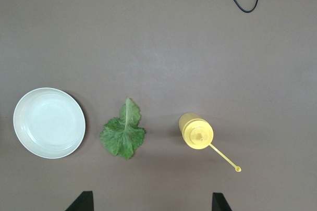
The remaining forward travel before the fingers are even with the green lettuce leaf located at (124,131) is 39.8 centimetres.
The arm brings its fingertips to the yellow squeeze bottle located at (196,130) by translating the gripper 7.0 centimetres to the right, 1.9 centimetres up and 24.9 centimetres forward.
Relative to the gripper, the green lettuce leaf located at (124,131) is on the left.
